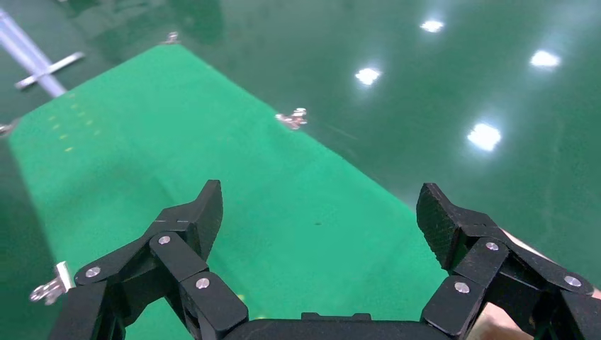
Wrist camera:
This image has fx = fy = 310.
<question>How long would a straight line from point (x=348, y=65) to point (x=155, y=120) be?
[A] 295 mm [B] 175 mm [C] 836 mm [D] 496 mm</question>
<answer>D</answer>
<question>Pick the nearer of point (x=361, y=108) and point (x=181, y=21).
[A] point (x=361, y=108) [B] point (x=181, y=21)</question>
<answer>A</answer>
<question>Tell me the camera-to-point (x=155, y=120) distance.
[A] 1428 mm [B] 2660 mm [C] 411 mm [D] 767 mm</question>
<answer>D</answer>
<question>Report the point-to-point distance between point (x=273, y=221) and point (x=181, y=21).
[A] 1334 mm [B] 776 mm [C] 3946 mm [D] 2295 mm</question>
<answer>B</answer>
